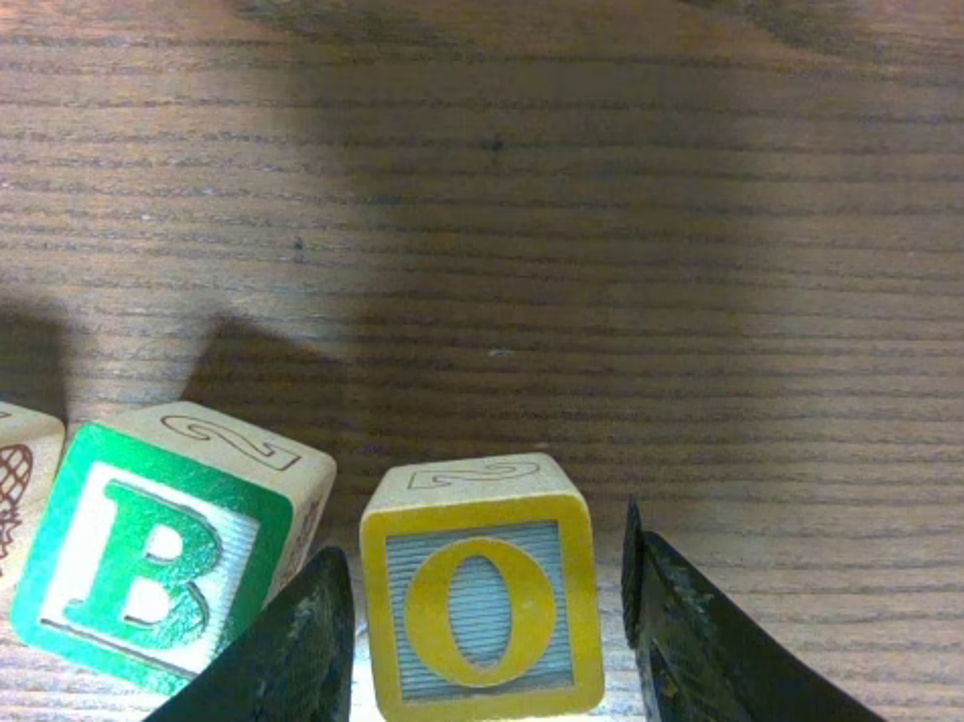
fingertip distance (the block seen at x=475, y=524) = 2 cm
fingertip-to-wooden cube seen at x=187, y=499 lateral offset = Left 4 cm
